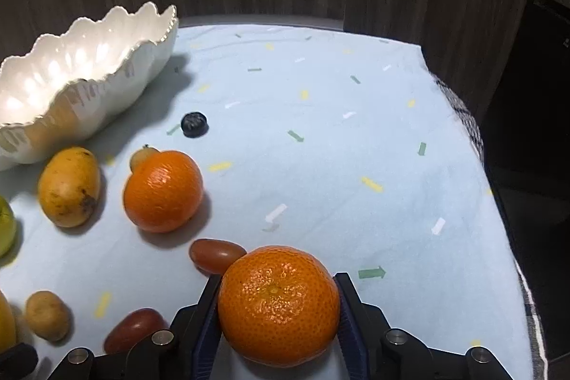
Q1. Would the orange tangerine make it through a 2.8 cm-wide passage?
A: Yes
B: No
A1. B

Q2. What's the range from the camera to the orange tangerine?
A: 8.8 cm
B: 3.0 cm
C: 15.1 cm
D: 5.1 cm
A2. A

